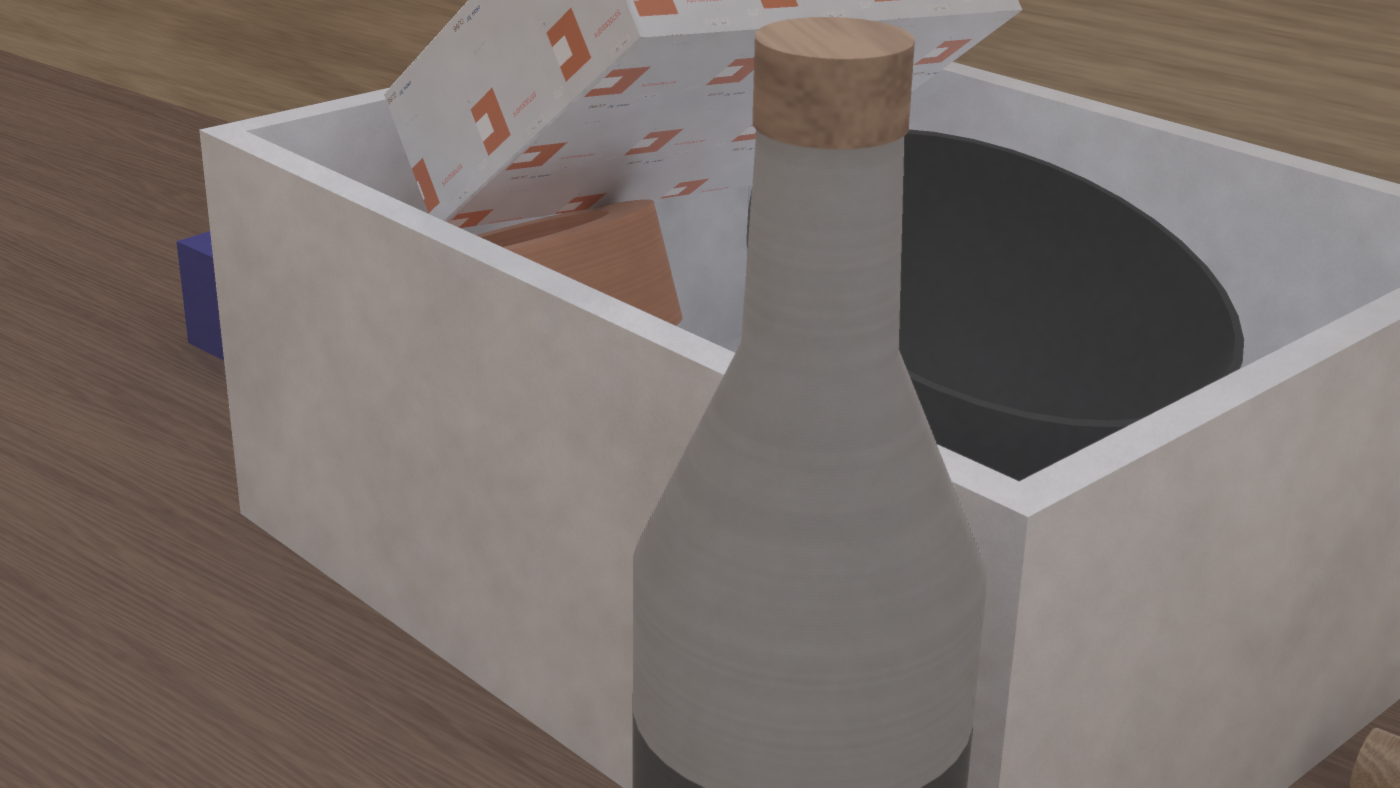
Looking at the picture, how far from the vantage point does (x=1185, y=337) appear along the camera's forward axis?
1.983 ft

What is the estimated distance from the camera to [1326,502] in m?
0.57

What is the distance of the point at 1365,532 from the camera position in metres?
0.60

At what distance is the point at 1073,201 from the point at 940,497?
11.51 inches

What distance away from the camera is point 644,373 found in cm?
54.3

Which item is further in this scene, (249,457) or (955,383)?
(249,457)

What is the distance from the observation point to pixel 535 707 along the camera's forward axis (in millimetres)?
647

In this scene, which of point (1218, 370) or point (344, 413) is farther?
point (344, 413)

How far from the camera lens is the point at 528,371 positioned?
0.59 metres

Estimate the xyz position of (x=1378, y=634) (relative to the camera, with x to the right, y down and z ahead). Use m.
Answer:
(0.235, 0.083, 0.636)

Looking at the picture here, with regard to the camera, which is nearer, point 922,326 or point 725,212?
point 922,326

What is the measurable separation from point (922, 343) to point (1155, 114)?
0.33 meters

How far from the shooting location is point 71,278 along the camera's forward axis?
3.319 ft

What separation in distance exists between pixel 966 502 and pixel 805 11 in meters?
0.25

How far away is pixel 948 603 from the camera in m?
0.37

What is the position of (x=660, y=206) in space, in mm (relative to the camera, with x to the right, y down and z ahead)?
(-19, -90, 876)

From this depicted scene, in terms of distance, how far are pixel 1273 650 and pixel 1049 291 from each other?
146 millimetres

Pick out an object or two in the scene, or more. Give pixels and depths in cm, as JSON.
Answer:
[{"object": "bottle", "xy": [813, 477], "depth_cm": 35.8}]
